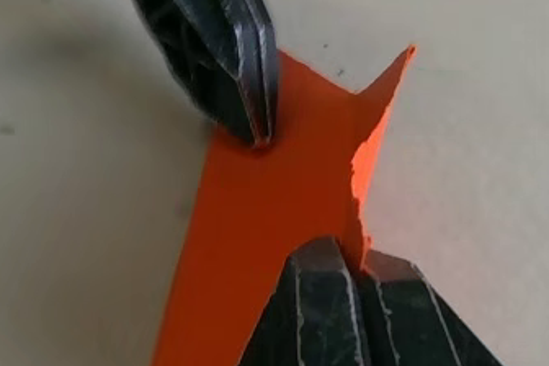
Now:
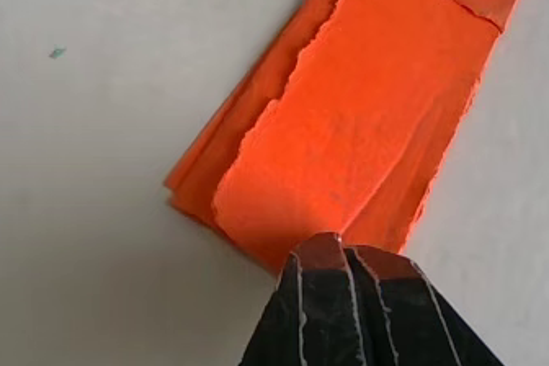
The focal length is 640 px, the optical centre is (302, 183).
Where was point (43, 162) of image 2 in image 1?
out of view
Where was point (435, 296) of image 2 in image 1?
on the gripper
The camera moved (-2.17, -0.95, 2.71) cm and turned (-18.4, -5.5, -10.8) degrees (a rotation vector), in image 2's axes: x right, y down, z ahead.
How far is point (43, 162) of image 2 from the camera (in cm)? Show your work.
Match in image 1: out of view, so can't triangulate
Depth by eye ≈ 10.2 cm
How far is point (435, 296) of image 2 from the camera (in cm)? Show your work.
Match in image 1: it moves with the camera, so can't triangulate
Depth by eye ≈ 7.9 cm
